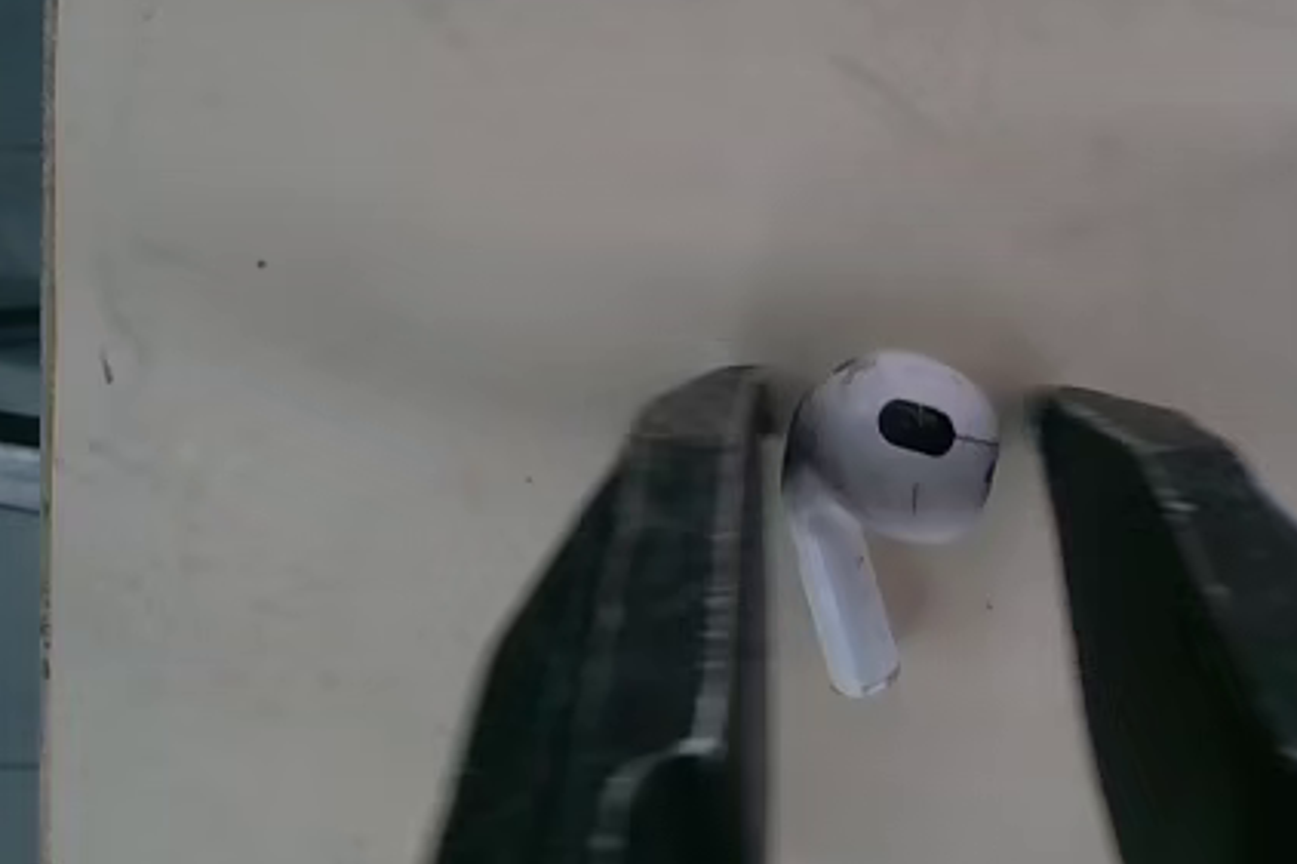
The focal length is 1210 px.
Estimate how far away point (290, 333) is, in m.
0.10
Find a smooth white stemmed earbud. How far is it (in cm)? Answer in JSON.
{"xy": [889, 450], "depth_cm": 9.5}
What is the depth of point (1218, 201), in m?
0.10
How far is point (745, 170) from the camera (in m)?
0.10
